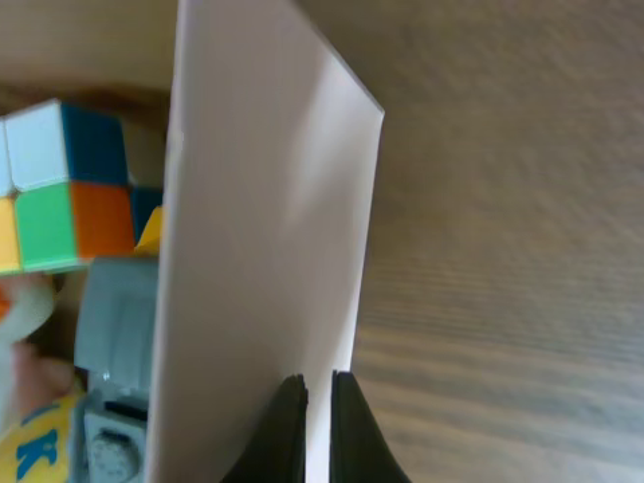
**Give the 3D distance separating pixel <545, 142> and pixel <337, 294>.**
80 mm.

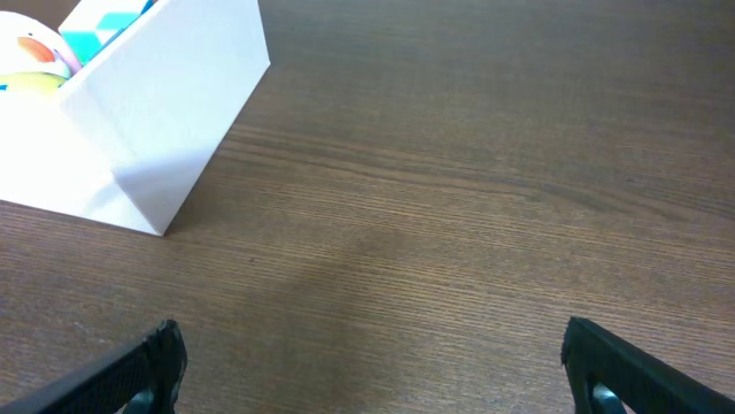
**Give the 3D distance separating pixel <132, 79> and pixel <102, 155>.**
39 mm.

